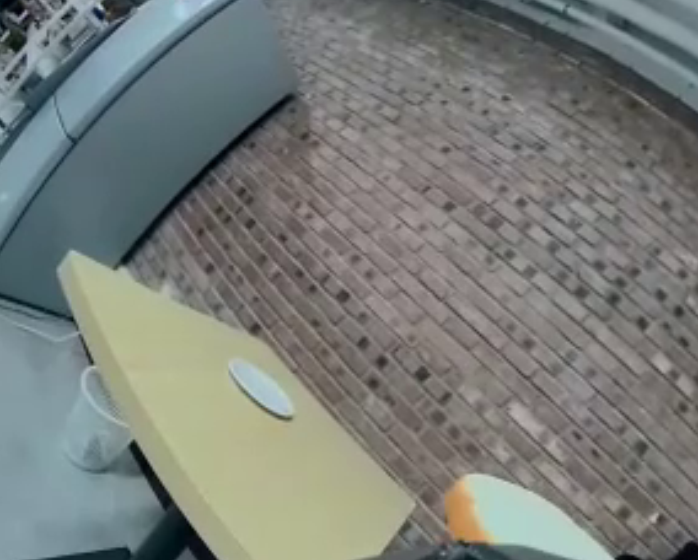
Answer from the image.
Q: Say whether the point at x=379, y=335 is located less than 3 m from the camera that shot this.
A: yes
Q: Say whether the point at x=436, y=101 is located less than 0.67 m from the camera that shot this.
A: no
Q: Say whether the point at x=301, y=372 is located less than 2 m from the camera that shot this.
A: yes
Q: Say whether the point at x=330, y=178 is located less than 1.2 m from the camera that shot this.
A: no
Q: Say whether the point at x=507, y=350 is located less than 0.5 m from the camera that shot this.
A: no
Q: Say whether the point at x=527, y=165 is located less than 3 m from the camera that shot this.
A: yes
